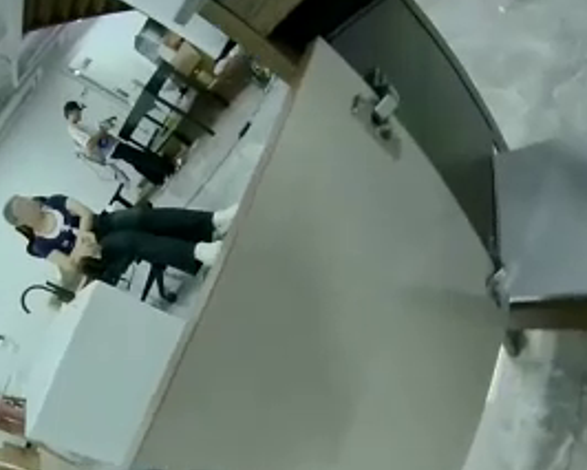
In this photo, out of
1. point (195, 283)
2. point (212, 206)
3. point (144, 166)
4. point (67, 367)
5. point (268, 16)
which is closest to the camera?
point (268, 16)

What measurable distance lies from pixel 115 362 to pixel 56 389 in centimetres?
28.0

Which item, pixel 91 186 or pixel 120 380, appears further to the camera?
pixel 91 186

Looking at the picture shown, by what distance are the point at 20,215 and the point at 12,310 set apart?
2424 millimetres

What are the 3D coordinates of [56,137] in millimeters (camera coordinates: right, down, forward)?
(-3085, -1504, 3822)

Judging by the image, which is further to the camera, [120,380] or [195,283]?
[195,283]

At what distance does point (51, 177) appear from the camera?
12.007 ft

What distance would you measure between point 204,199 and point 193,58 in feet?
6.227

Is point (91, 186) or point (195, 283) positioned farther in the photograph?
point (91, 186)

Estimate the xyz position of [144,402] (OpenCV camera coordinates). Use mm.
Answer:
(-625, 731, 1227)

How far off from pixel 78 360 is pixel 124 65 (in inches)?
187.39

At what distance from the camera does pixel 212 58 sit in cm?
349.8

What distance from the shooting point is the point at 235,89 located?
3545 mm

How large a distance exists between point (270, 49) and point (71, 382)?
1361mm

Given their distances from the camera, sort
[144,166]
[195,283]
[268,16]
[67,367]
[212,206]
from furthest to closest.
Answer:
[144,166], [212,206], [195,283], [67,367], [268,16]

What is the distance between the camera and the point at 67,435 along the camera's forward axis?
95.9 centimetres

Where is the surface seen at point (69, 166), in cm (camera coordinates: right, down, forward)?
(-287.1, -105.6, 382.1)

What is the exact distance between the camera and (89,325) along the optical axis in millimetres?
1154

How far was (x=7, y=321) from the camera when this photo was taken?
2954 millimetres

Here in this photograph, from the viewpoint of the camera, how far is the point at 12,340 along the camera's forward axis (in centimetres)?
292.5

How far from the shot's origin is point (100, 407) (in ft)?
3.572

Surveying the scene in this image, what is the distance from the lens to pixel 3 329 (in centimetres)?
289.4

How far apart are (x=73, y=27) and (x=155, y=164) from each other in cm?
287.5
